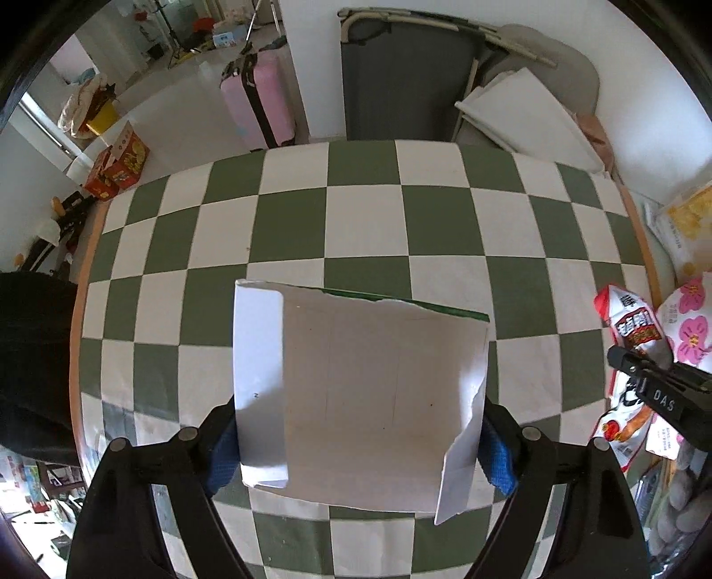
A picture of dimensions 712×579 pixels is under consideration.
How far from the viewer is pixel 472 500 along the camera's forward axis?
184 millimetres

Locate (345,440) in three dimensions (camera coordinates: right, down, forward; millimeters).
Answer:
(-4, 47, 84)

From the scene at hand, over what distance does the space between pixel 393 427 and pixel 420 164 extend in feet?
0.887

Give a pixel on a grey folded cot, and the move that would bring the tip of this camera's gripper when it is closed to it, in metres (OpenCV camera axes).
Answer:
[405,80], offset (0.146, -0.713, 0.491)

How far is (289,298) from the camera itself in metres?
0.086

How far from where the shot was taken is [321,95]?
815 mm

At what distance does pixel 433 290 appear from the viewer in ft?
0.760

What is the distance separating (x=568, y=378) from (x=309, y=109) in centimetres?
117.8

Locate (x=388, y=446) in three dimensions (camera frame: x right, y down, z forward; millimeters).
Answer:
(10, 49, 83)

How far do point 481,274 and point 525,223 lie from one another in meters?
0.089

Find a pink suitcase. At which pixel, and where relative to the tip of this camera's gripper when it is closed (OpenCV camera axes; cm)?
[258, 103], offset (-40.0, -84.0, 70.0)

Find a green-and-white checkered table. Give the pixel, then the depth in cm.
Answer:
[356,209], 25.3 cm

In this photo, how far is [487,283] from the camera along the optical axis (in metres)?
0.232

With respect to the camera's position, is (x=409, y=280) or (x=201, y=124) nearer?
(x=409, y=280)

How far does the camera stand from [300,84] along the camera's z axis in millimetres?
776

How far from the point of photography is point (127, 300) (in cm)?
24.2

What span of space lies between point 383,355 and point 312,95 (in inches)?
43.99

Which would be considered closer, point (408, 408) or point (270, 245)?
point (408, 408)

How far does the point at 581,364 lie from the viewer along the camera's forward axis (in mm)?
208

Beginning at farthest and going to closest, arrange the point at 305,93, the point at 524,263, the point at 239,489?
the point at 305,93 → the point at 524,263 → the point at 239,489
